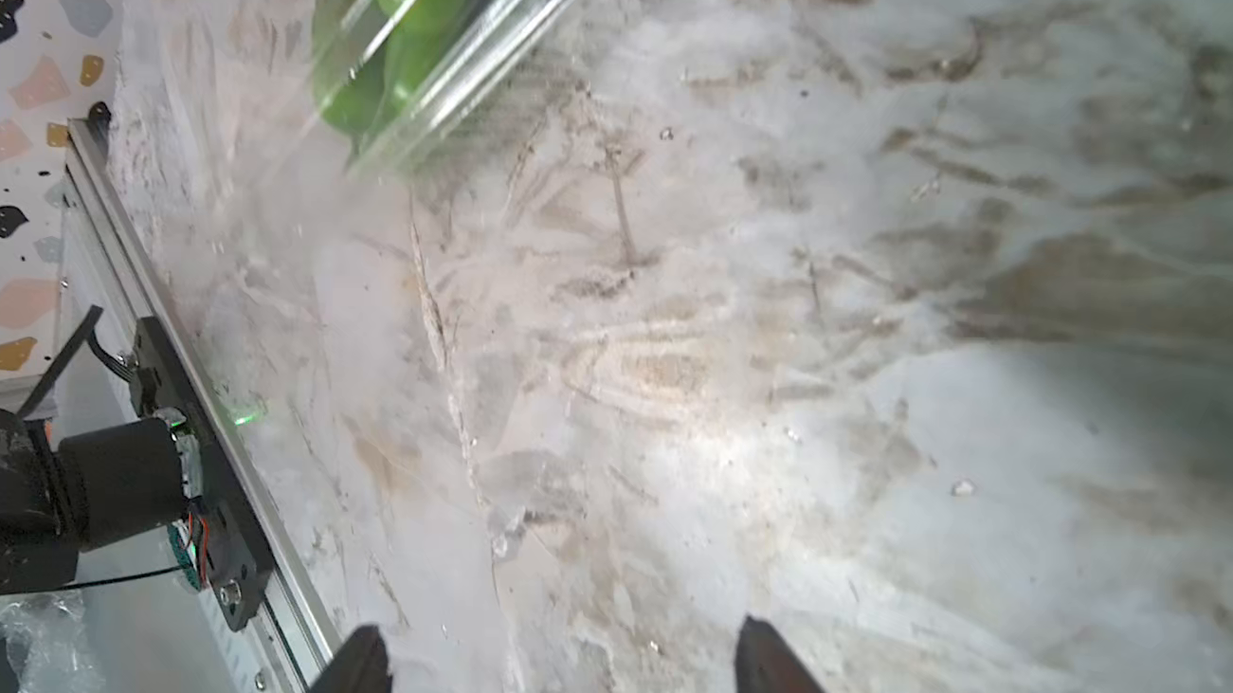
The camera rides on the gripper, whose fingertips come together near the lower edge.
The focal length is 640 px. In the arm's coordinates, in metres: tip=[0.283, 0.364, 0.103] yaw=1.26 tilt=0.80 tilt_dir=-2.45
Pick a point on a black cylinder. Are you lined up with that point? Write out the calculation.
Black cylinder: pixel (123, 470)
Spot straight below the gripper: (786, 498)
Error right in the image ~ -0.363 m
Error up in the image ~ -0.063 m (measured parallel to the ground, though from here the point appears above the landing spot)
Image right, in the arm's axes = (cos(yaw), sin(yaw)) = (cos(1.26), sin(1.26)) = (0.306, 0.952)
Image up, in the arm's axes = (-sin(yaw), cos(yaw)) = (-0.952, 0.306)
Move = error right * image right + error up * image up = -0.363 * (0.306, 0.952) + (-0.063) * (-0.952, 0.306) = (-0.051, -0.365) m
Target = tip + move = (0.283, 0.364) + (-0.051, -0.365) = (0.232, -0.001) m
Length of the move = sqrt((-0.051)**2 + (-0.365)**2) = 0.369 m
Lined up (within 0.02 m)? 0.369 >= 0.02, so no
